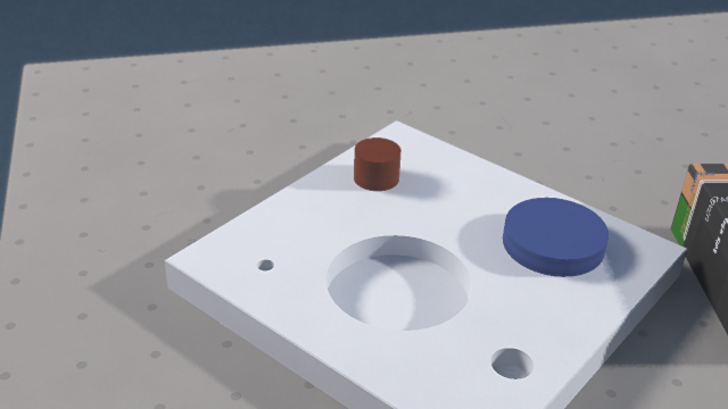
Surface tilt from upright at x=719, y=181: 90°
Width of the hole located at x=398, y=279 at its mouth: 2.1 inches
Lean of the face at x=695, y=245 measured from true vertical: 0°
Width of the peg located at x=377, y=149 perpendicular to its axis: 0.8 inches
